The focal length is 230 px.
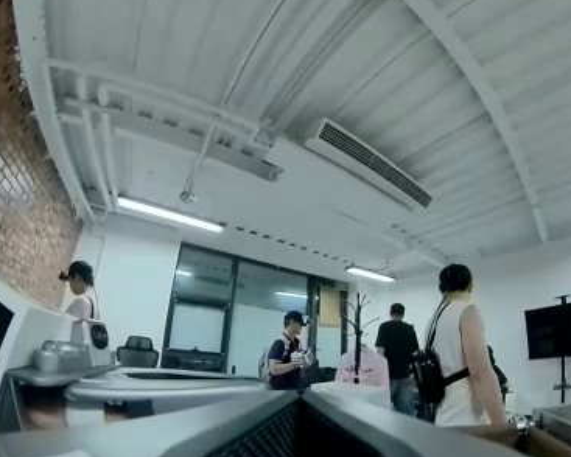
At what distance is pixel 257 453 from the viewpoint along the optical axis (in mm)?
66

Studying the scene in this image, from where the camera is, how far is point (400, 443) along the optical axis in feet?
0.17

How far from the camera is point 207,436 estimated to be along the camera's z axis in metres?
0.06

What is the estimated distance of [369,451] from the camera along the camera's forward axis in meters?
0.05

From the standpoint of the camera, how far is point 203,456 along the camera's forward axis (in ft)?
0.16

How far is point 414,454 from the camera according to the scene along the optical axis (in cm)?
4.4
